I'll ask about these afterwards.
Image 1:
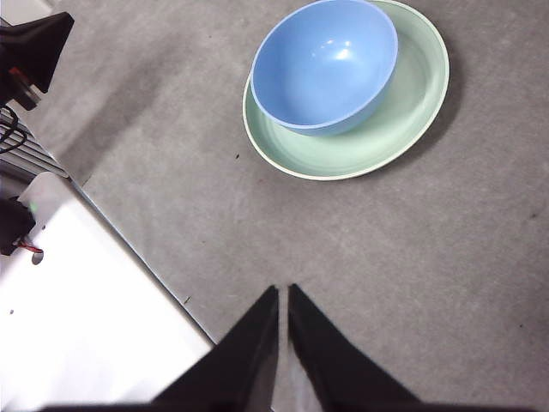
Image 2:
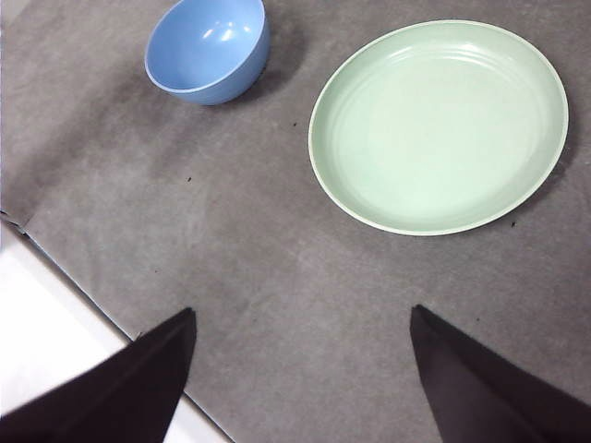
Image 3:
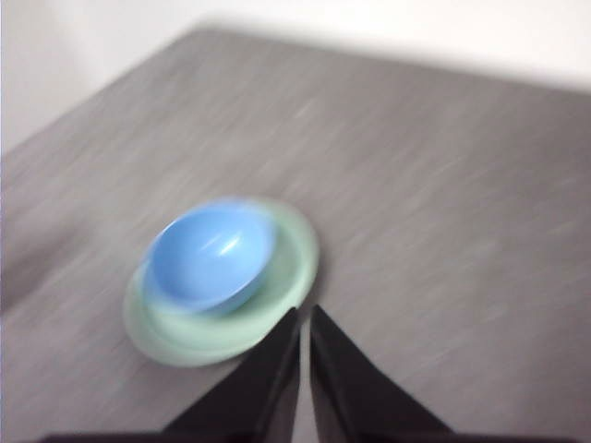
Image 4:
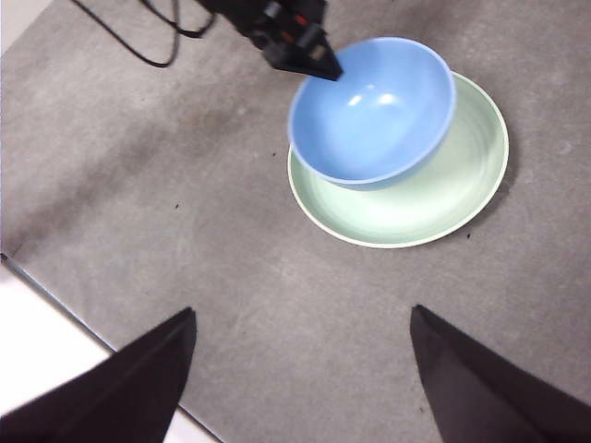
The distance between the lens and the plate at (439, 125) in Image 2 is 36.1cm.
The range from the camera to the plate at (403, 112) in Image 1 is 36.3cm.
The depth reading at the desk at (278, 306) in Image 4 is 38.4cm.
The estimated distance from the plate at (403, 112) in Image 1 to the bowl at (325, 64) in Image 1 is 9.7cm.
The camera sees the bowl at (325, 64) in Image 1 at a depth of 40.1cm.
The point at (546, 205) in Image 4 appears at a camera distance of 35.7cm.
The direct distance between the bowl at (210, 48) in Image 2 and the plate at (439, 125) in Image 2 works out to 28.0cm.
